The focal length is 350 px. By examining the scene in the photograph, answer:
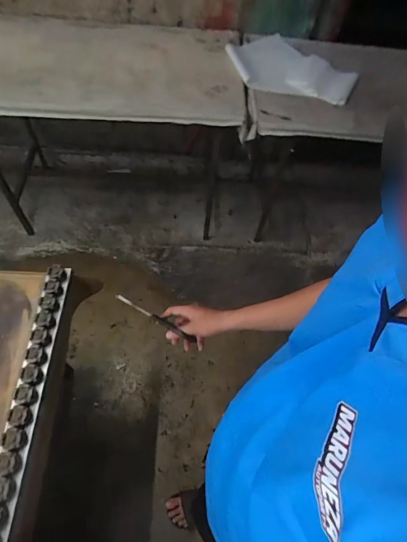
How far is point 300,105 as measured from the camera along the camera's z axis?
3.921ft

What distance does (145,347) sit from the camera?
1587mm

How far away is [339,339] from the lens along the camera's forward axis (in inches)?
11.34

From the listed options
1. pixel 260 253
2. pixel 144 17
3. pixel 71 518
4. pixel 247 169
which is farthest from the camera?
pixel 247 169

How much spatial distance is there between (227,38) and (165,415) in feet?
4.939

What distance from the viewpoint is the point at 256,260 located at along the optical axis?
1822 mm

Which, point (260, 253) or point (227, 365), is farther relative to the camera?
point (260, 253)

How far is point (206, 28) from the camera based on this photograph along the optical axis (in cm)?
133.5

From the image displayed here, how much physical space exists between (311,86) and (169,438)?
143.0cm

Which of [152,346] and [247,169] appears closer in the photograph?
[152,346]

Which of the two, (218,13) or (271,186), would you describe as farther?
(271,186)

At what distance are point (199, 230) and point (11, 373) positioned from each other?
136.4 cm

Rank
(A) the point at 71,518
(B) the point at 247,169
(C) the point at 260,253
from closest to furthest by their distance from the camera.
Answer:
(A) the point at 71,518 < (C) the point at 260,253 < (B) the point at 247,169

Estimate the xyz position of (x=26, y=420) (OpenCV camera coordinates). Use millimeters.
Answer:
(-314, 265, 616)

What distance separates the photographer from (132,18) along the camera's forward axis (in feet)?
4.665

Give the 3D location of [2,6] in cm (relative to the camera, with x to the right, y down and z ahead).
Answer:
(-99.3, -130.8, 172.0)

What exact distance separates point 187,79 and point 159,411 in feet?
4.363

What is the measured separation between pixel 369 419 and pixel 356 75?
1420 millimetres

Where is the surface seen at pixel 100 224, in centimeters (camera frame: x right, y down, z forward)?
(-60.6, -27.3, 205.1)

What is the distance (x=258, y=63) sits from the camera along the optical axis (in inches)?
50.42

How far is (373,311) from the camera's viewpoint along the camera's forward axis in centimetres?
26.1

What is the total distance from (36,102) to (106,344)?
100.9 centimetres

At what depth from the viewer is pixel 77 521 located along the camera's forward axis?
1.217 m
